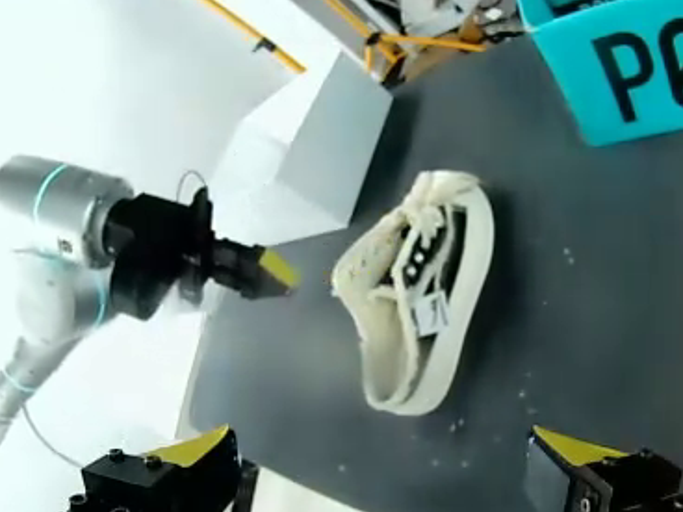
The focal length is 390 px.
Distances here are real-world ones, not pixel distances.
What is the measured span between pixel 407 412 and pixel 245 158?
719 millimetres

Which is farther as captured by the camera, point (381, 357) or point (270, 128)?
point (270, 128)

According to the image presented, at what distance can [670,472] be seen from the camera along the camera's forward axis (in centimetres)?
5.3

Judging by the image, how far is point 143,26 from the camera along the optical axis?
5.087ft

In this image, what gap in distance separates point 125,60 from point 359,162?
159.1 cm

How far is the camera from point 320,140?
1.885 ft

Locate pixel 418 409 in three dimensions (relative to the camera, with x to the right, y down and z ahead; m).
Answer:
(0.068, 0.138, 0.331)

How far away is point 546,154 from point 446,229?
0.151m

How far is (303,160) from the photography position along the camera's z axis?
1.815 feet

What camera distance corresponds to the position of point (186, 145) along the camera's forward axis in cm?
168.8

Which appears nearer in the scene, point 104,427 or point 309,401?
point 309,401

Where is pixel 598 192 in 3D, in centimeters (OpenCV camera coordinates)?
(23.9, -6.7, 31.1)

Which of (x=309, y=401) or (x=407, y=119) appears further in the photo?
(x=407, y=119)

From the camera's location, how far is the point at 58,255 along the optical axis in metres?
0.326

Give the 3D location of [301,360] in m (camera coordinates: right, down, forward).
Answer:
(-0.057, 0.144, 0.530)

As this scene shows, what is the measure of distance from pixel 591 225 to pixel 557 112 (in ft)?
0.556

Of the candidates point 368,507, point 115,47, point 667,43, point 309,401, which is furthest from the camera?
point 115,47

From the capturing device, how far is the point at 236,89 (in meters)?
1.866

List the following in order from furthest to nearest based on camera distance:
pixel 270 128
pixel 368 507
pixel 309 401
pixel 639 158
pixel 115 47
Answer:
pixel 115 47 > pixel 270 128 > pixel 309 401 > pixel 368 507 > pixel 639 158

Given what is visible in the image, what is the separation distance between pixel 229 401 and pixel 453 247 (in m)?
0.490

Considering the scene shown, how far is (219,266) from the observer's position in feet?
1.157

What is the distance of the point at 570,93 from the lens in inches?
11.44

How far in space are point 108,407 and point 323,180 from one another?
4.517 ft
